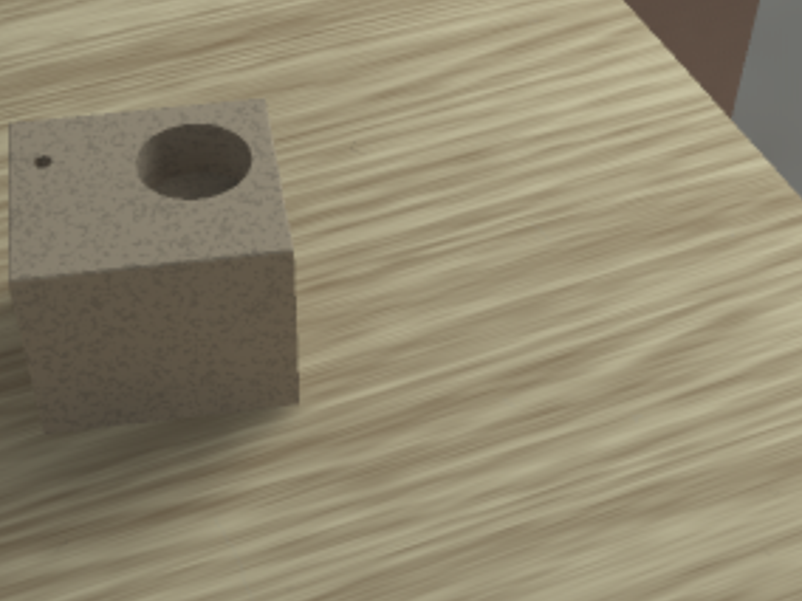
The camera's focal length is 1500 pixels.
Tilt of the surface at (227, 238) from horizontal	0 degrees
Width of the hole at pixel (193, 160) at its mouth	2.8cm
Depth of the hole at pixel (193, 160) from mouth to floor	1.5cm
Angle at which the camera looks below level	46 degrees
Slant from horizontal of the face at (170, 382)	90 degrees
